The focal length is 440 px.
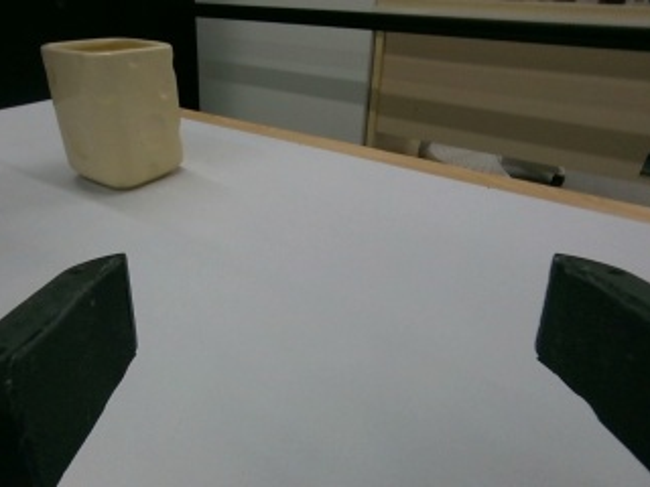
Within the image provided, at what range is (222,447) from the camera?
0.168 metres

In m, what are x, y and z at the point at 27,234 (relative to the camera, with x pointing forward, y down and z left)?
(0.294, -0.006, 0.209)

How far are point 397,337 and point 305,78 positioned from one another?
4.888 feet

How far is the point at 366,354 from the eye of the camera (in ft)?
0.718

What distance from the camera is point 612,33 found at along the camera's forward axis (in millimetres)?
906

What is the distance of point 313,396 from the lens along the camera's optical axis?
0.634ft

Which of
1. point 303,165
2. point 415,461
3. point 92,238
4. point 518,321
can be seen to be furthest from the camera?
point 303,165

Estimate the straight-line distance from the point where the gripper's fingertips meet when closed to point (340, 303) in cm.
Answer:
14.2

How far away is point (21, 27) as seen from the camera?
984 mm

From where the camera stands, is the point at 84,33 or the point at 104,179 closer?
the point at 104,179

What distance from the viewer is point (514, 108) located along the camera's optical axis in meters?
1.338

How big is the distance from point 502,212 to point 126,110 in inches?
12.16

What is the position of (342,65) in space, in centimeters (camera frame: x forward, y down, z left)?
(149.6, -60.1, -5.6)

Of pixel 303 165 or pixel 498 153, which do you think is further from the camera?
pixel 498 153

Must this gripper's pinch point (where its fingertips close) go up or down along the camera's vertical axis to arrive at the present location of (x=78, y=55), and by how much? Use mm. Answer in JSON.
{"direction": "up", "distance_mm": 145}

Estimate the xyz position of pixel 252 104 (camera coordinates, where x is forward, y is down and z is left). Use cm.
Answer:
(171.6, -54.7, 28.5)

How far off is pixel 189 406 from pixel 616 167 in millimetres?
1430

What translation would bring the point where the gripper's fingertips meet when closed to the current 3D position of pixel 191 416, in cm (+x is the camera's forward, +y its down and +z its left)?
(6.7, 6.4, 5.7)

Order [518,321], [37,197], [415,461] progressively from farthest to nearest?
[37,197]
[518,321]
[415,461]

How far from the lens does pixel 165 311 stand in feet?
0.770

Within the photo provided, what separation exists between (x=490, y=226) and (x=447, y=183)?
8.3 cm

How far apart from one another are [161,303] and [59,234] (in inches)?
4.64

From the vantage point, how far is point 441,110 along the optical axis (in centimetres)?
144.6

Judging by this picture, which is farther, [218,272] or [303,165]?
[303,165]

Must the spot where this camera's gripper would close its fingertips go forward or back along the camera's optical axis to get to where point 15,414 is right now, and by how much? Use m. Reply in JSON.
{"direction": "back", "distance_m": 0.056}

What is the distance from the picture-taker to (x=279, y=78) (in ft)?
5.292

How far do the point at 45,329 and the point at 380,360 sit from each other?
0.174 m
